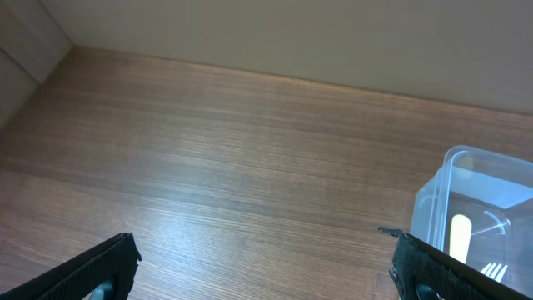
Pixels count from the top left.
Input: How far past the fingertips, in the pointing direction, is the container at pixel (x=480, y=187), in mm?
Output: 202 millimeters
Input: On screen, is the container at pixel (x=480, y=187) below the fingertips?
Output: No
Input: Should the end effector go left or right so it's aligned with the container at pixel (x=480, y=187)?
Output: Right
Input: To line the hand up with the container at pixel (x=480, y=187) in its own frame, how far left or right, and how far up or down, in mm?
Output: Right: 259 millimeters, down: 110 millimeters
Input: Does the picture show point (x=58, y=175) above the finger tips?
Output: Yes
